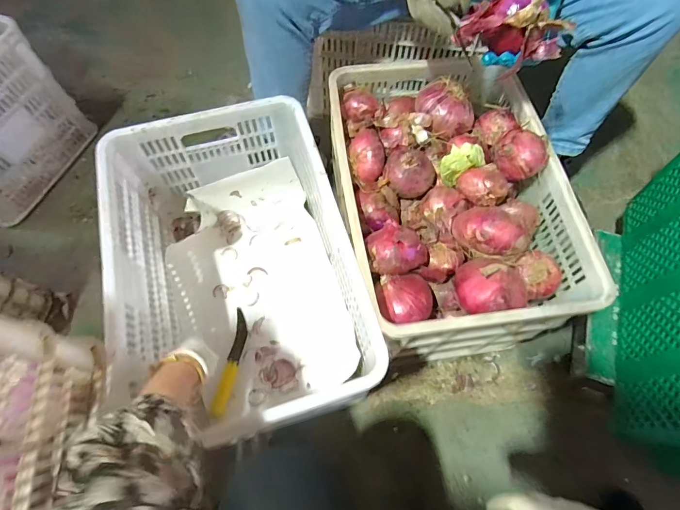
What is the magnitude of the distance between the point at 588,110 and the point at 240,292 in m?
0.807

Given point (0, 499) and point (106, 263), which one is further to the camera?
point (106, 263)

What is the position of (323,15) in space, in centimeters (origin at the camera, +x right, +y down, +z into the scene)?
(-2.9, -42.8, 67.0)

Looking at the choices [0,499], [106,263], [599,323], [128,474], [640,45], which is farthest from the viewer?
[599,323]

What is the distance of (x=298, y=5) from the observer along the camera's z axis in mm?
634

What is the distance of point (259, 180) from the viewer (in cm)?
84.3

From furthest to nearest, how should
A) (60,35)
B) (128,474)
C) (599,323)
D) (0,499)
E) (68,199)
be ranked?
(60,35)
(68,199)
(599,323)
(0,499)
(128,474)

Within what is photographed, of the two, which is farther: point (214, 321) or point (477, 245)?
point (214, 321)

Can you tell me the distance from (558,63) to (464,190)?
39.4 cm

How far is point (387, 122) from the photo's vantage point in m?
0.694

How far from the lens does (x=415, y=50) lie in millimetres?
857

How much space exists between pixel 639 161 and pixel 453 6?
0.867m

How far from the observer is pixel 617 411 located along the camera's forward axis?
2.043 ft

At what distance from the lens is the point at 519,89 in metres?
0.704

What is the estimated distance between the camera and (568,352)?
0.762 m

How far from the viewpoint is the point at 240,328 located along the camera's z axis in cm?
77.6

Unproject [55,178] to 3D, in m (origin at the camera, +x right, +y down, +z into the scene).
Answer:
(-0.726, -0.196, 0.956)

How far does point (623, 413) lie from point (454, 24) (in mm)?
659

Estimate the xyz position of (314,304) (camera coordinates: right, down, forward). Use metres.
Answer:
(-0.054, 0.104, 0.794)

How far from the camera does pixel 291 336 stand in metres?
0.768

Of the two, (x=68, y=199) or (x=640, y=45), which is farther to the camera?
(x=68, y=199)

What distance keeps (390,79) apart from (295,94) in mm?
188

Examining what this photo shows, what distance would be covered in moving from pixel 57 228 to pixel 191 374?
0.696m
